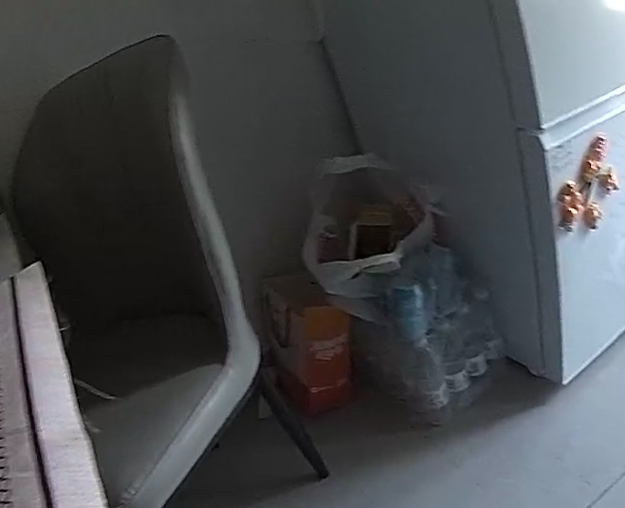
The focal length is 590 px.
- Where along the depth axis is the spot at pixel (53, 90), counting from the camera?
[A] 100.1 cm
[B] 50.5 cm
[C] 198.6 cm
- [A]
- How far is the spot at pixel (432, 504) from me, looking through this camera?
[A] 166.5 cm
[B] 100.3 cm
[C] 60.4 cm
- [B]
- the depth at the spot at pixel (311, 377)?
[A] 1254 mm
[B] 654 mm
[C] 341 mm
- [A]
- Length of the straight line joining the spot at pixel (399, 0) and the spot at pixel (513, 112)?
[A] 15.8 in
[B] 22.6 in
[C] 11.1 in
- [C]
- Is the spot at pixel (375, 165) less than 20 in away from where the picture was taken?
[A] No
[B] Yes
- [A]
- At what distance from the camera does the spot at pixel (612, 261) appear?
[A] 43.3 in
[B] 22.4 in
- [A]
